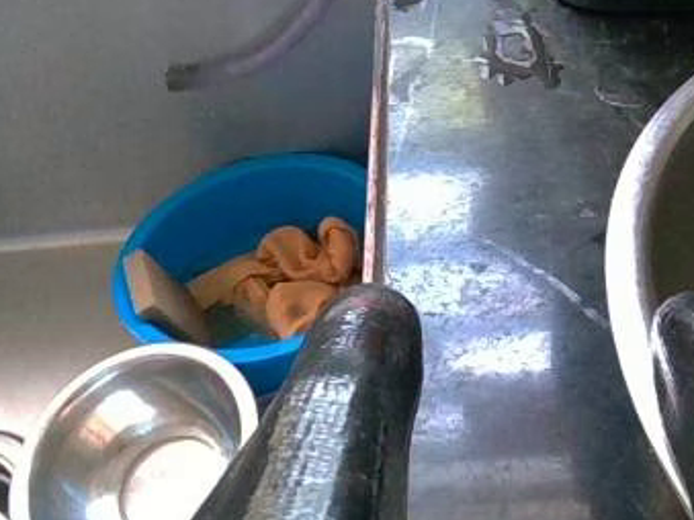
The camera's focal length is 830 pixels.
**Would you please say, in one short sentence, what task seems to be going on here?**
It looks like some washing or cleaning up is being done.

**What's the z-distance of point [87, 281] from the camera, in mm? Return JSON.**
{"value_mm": 552}

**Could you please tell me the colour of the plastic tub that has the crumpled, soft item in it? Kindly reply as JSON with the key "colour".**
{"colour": "blue"}

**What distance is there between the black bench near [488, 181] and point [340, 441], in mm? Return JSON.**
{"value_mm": 134}

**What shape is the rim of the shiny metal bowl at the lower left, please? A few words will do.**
Round, like a circle

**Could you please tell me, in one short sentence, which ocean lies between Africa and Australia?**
The Indian Ocean lies between Africa and Australia.

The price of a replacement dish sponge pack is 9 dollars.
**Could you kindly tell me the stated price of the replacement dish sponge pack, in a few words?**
9 dollars

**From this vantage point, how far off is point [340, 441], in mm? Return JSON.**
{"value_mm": 67}

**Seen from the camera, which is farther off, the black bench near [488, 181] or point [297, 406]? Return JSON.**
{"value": "black bench near [488, 181]"}

